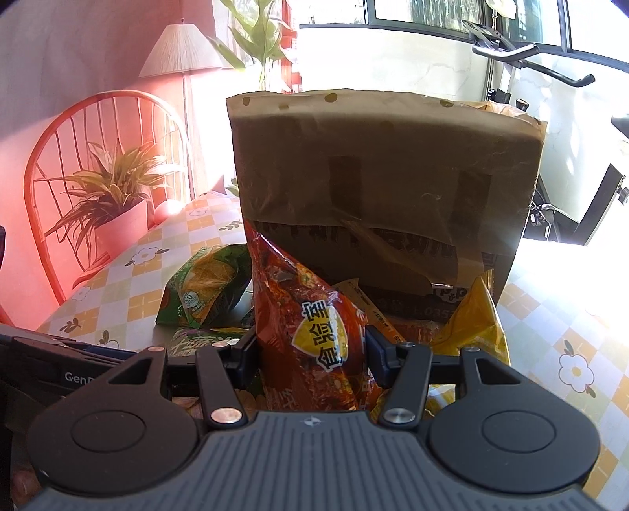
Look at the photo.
Query: Who's farther from the camera here, the spot at pixel (444,103) or the brown paper bag at (385,165)?
Result: the brown paper bag at (385,165)
Query: How far back from the lens is the spot at pixel (384,270) (inches)?
Result: 11 inches
Query: What's the range from the camera to the spot at pixel (383,262) (inches)?
Result: 11 inches
Query: Let me know the depth of the orange snack packet at (311,326). Answer in inches.
Result: 4 inches
Query: Tell me the distance from the viewpoint to the spot at pixel (316,48). Answer in inches.
Result: 40 inches
Query: Pick the farther one: the spot at pixel (352,271) or the spot at pixel (526,130).
Result: the spot at pixel (352,271)
